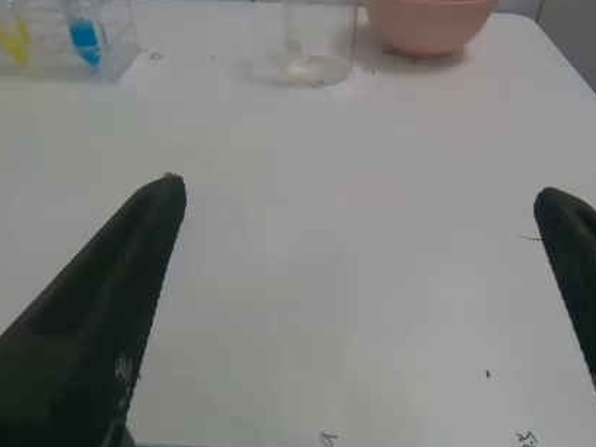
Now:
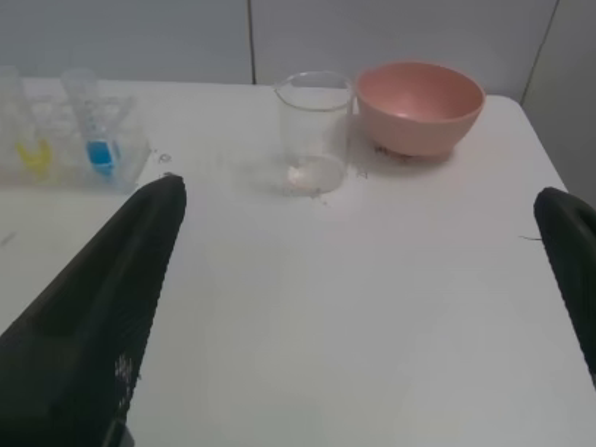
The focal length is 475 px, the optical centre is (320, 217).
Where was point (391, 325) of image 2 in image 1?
[403, 195]
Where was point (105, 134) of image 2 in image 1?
[89, 10]
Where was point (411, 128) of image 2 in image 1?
[423, 13]
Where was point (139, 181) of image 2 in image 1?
[127, 72]
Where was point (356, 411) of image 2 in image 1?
[365, 270]
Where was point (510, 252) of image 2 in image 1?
[532, 137]
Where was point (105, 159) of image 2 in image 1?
[91, 42]
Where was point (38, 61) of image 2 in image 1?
out of view
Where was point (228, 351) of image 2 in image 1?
[219, 215]
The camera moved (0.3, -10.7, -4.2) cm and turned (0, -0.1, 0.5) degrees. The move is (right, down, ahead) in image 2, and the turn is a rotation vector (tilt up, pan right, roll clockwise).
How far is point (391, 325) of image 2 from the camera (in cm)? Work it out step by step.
Same point in image 1: (403, 195)
Lens distortion: small
With the camera's turn undone = (403, 195) rotated by (0, 0.1, -0.5) degrees = (404, 194)
Disparity in y = 194 - 325 = -131 px
Pixels from centre = 194 - 217 = -23 px
Depth = (focal length × move down - pixels from centre × move ahead) / disparity = (475 × (-10.7) - (-23) × (-4.2)) / (-131) = (-5082.5 - 96.6) / (-131) = -5179.1 / (-131) = 39.5 cm
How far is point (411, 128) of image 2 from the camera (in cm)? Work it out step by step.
Same point in image 1: (423, 13)
Lens distortion: small
With the camera's turn undone = (423, 13) rotated by (0, 0.1, -0.5) degrees = (422, 12)
Disparity in y = 12 - 128 = -116 px
Pixels from centre = 12 - 217 = -205 px
Depth = (focal length × move down - pixels from centre × move ahead) / disparity = (475 × (-10.7) - (-205) × (-4.2)) / (-116) = (-5082.5 - 861) / (-116) = -5943.5 / (-116) = 51.2 cm
